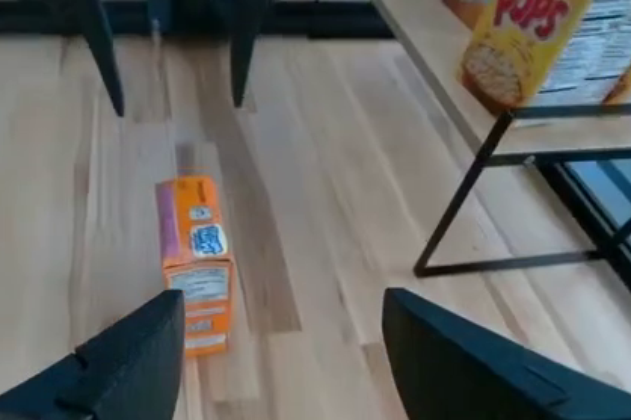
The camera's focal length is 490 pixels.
Does a 0.08 m opening suffice to grasp the orange box @ (x=195, y=251) across its width? Format: JSON
Answer:
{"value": true}
Estimate how far from the lens the orange box @ (x=195, y=251) is. [metres] Format: JSON
Answer:
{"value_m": 0.289}
